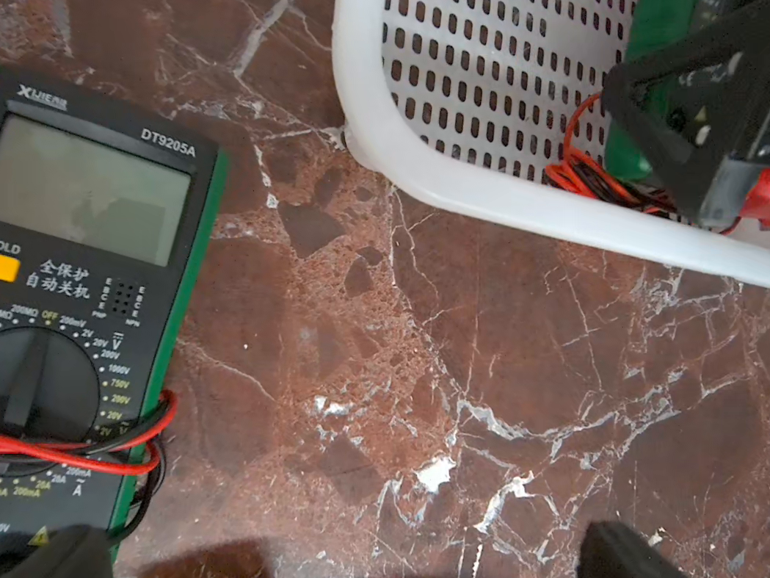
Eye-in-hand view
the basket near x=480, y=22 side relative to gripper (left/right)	Right.
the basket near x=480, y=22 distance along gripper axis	22 cm.
